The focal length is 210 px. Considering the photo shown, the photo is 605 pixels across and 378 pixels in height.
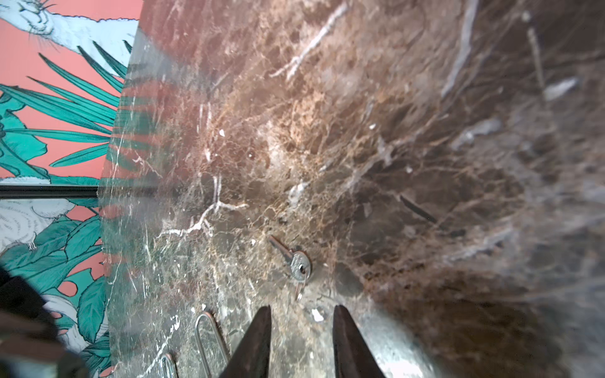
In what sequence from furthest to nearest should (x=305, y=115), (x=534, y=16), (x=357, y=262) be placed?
(x=305, y=115) → (x=357, y=262) → (x=534, y=16)

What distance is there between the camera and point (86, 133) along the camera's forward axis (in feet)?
1.809

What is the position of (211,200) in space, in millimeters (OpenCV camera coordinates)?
(-85, 4, 204)

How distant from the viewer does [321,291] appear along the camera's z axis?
0.121 metres

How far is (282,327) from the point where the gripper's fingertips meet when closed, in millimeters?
58

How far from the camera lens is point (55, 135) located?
52.8 centimetres

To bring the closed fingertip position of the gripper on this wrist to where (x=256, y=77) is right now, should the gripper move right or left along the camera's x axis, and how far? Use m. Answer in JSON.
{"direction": "left", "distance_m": 0.032}

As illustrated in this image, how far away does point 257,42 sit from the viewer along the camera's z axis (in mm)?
156

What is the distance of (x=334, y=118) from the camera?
114mm

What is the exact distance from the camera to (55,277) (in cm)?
60.6

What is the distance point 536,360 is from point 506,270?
0.087 feet

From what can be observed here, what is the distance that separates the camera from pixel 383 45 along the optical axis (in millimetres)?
97

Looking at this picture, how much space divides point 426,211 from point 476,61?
0.054 m

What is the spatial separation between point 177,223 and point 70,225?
717mm

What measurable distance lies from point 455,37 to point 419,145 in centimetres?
3.8

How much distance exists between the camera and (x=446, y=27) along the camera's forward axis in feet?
0.268

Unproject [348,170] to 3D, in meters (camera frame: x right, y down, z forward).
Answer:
(0.025, -0.012, 0.110)

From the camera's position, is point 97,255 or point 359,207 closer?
point 359,207

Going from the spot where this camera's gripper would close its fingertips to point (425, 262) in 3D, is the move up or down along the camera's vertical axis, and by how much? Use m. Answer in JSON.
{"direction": "up", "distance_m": 0.025}

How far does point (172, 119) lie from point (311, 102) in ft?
0.732

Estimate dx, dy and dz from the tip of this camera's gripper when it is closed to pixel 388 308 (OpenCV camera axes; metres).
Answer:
(0.042, -0.002, 0.003)

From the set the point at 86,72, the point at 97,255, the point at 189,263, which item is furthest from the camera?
the point at 97,255

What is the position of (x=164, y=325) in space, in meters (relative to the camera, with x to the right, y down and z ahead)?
(-0.188, 0.168, 0.294)

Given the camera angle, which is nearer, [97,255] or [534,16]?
[534,16]

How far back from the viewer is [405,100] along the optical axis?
0.092m

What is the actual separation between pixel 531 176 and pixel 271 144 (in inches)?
5.00

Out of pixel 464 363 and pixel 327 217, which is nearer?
pixel 464 363
